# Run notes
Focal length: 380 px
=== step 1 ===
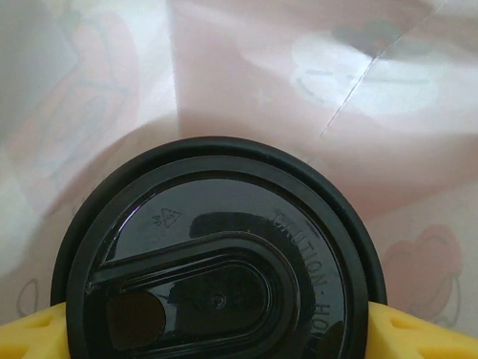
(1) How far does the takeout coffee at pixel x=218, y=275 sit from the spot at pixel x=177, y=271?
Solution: 10 mm
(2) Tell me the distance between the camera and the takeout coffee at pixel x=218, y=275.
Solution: 87 mm
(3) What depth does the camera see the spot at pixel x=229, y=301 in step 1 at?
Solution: 86 mm
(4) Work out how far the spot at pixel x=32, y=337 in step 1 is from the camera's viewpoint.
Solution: 71 mm
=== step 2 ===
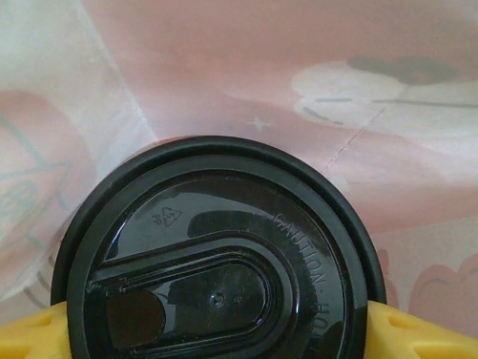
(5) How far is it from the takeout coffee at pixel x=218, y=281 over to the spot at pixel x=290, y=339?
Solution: 21 mm
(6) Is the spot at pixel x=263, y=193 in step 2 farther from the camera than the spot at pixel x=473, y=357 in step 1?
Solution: yes
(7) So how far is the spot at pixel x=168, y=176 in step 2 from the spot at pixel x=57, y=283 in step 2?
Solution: 37 mm
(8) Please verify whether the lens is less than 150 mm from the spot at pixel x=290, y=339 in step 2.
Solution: yes
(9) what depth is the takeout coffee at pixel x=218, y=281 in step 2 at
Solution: 88 mm
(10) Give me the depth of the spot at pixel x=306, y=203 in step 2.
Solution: 92 mm
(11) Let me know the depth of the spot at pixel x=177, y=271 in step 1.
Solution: 85 mm
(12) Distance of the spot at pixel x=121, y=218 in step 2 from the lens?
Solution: 88 mm
